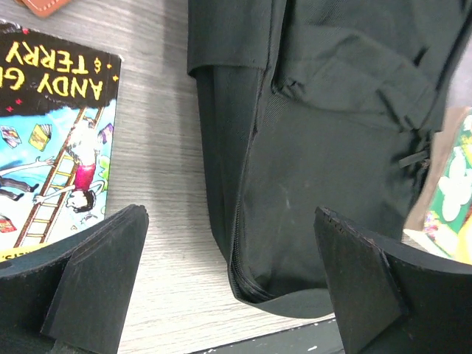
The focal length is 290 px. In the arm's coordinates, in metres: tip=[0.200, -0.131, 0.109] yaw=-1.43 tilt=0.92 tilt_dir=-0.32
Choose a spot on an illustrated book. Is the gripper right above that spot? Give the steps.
Illustrated book: at (51, 148)
Where the gripper would land: (169, 192)
Offset right in the picture ≈ -0.079 m
Offset up in the picture ≈ 0.033 m
Picture right, in the arm's axes = (cos(yaw), sin(yaw)) = (cos(-1.43), sin(-1.43)) = (0.140, -0.990)
Picture up, in the arm's axes = (-sin(yaw), cos(yaw)) = (0.990, 0.140)
Move = offset right × picture right + offset up × picture up = -0.079 × (0.140, -0.990) + 0.033 × (0.990, 0.140) = (0.022, 0.083) m
Goal = tip + move = (0.200, -0.131) + (0.022, 0.083) = (0.222, -0.048) m
Distance to move = √(0.022² + 0.083²) = 0.086 m
Lined up (within 0.02 m)? 0.086 ≥ 0.02, so no
